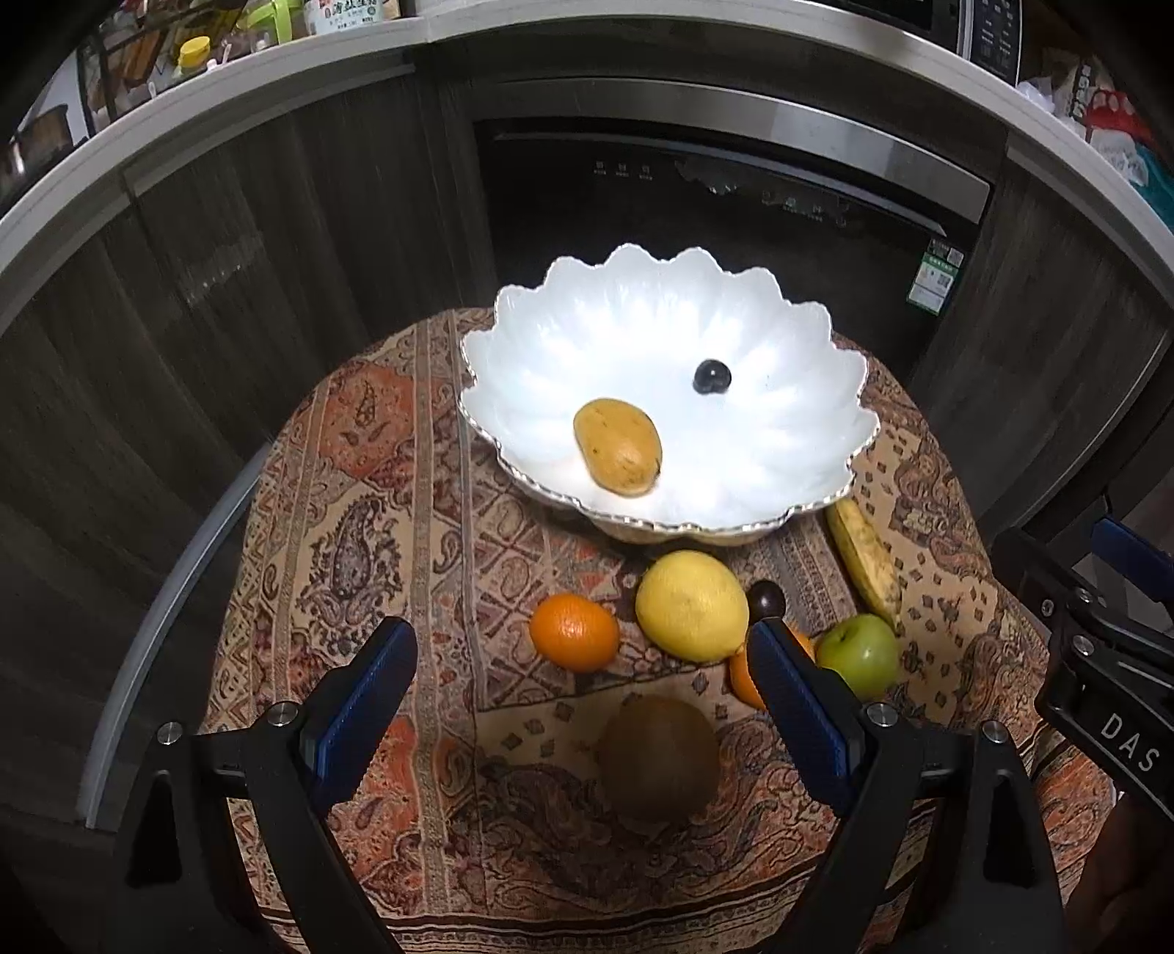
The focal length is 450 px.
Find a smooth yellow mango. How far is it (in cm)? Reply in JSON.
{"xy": [617, 454], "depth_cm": 27.1}
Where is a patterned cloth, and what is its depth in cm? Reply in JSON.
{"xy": [412, 514], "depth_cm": 29.8}
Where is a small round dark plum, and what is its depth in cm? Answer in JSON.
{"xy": [711, 376], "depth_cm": 32.6}
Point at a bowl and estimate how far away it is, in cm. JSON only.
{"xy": [808, 469], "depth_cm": 27.6}
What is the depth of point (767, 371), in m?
0.340
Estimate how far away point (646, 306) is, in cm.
36.9
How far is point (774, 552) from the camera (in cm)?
27.3
